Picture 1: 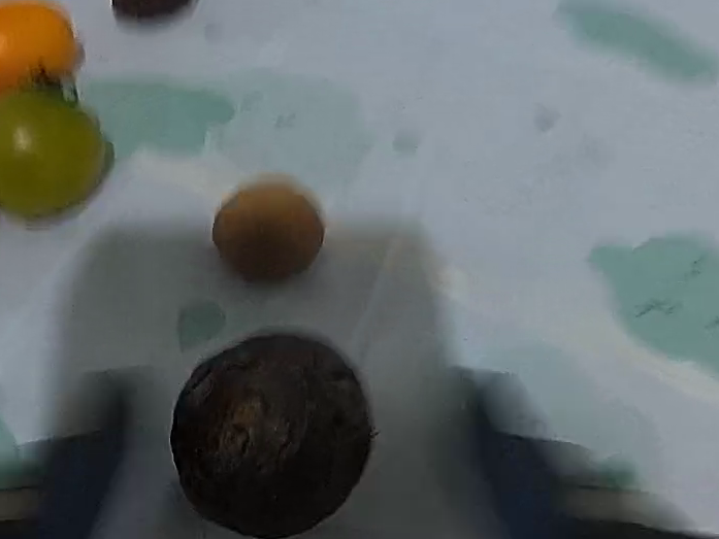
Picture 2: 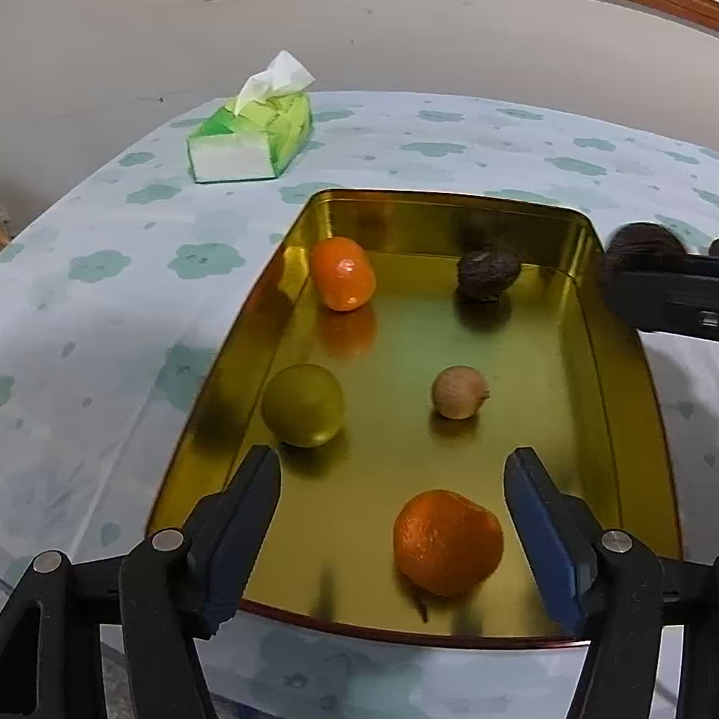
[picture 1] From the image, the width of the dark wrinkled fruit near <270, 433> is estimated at 3.6cm.
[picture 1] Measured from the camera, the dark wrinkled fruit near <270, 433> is 10.1cm away.
